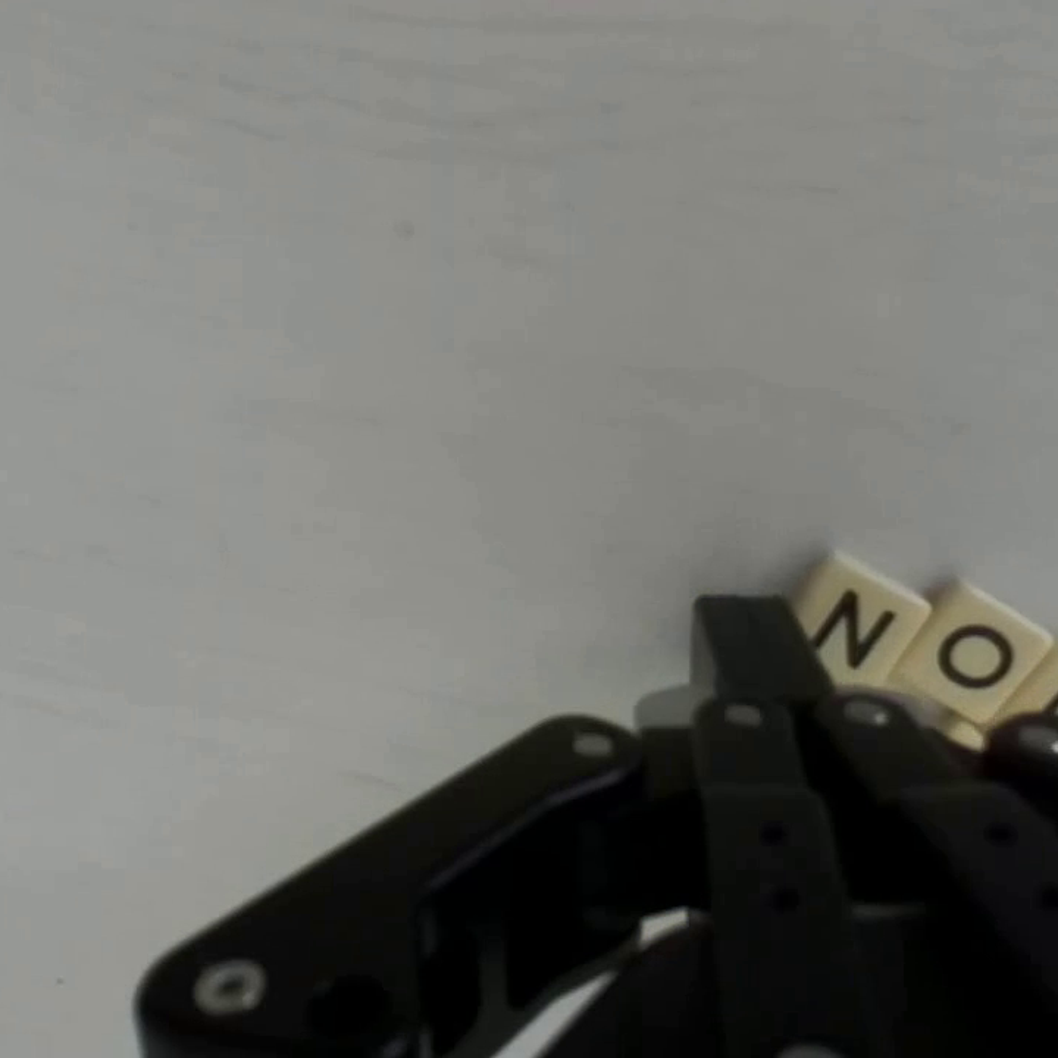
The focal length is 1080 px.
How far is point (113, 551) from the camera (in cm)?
18.5
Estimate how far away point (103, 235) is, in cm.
16.7
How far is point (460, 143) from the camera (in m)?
0.159
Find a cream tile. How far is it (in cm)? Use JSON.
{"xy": [976, 651], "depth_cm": 17.3}
